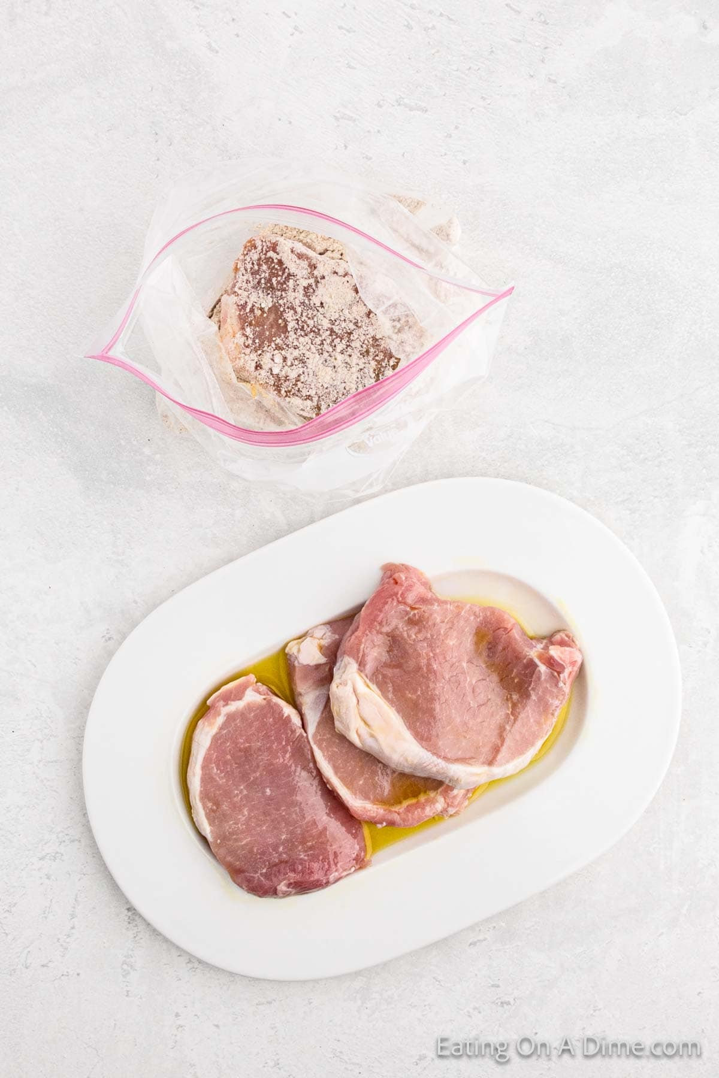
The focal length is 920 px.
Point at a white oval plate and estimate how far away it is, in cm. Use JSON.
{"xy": [450, 854], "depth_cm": 53.7}
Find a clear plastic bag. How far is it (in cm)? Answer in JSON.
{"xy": [381, 281], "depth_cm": 47.8}
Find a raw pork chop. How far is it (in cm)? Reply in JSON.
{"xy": [446, 684], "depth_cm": 52.3}
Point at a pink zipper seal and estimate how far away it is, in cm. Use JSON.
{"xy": [333, 413], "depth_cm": 47.3}
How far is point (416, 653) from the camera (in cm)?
52.1
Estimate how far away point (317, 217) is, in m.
0.481
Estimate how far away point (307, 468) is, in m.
0.496
